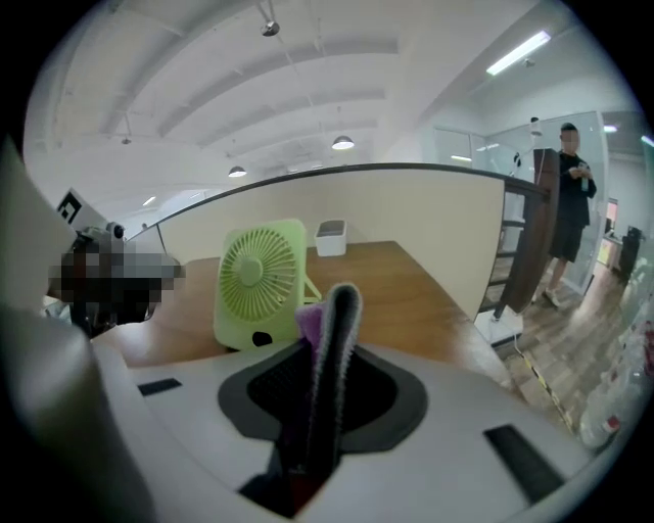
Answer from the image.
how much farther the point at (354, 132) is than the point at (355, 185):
354.7 cm
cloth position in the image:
(308, 324)
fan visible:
true
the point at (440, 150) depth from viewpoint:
236.6 cm
